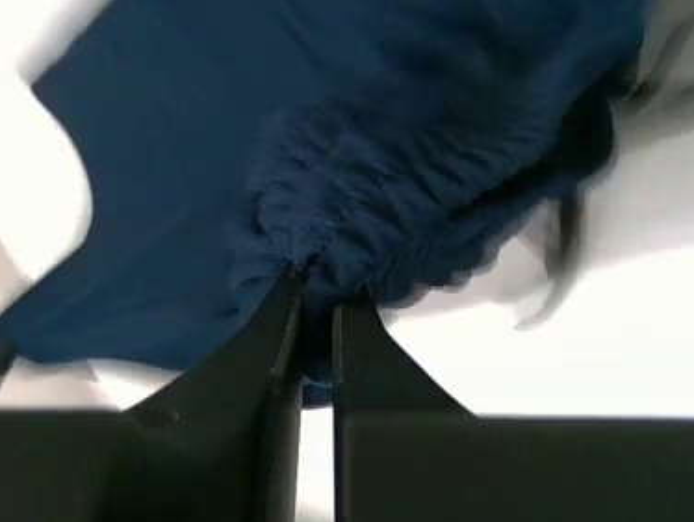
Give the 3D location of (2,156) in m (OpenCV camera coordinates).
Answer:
(-0.329, -0.099, 0.689)

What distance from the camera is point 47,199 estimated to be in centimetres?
66.6

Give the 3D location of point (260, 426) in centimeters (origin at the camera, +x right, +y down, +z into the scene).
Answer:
(-0.9, 1.6, 7.4)

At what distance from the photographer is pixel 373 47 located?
12.21 inches

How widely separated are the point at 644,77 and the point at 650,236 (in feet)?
0.221

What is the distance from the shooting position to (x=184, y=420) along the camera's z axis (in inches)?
3.00

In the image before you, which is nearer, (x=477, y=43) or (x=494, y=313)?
(x=477, y=43)

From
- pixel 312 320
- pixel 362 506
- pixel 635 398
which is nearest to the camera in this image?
pixel 362 506

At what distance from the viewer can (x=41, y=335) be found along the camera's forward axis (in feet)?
1.549

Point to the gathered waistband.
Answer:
[373,218]

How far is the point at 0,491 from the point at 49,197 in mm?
685

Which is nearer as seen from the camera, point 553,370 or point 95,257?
point 553,370

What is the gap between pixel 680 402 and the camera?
326 mm

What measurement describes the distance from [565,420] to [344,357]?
0.065m

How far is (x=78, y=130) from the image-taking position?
0.520m

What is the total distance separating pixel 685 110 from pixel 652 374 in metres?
0.127

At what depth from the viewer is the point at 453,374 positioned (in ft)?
1.367

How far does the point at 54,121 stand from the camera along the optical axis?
0.581 m
